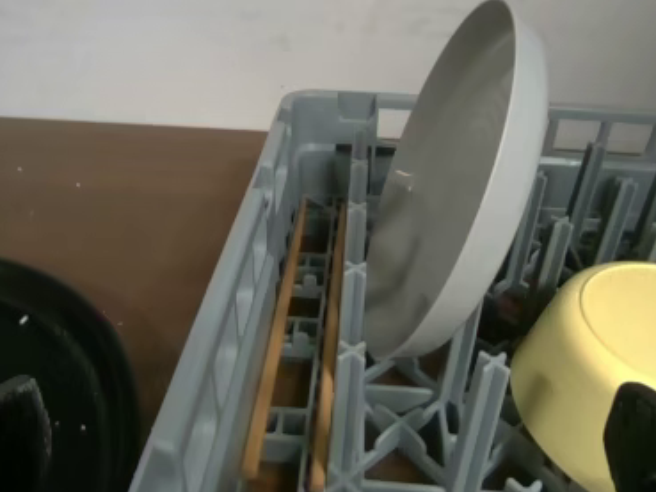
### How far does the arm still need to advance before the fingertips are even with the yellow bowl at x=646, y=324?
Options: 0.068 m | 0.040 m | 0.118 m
0.118 m

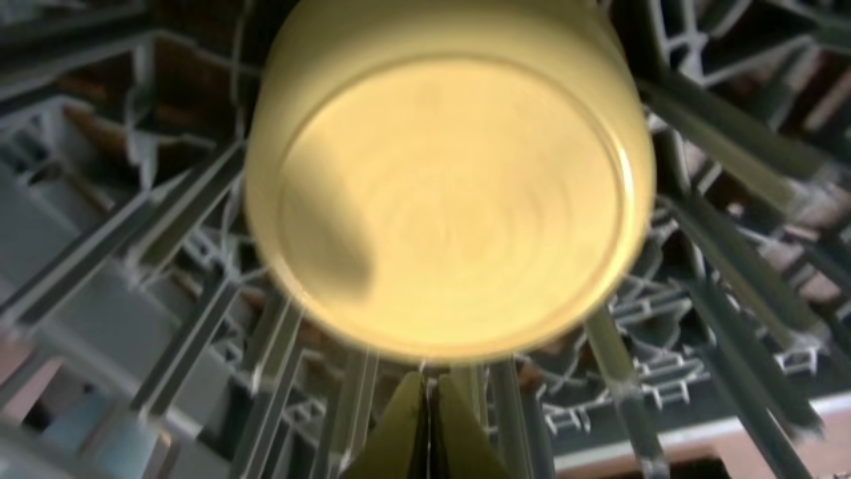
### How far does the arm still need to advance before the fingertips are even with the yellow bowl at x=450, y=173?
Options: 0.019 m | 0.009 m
0.019 m

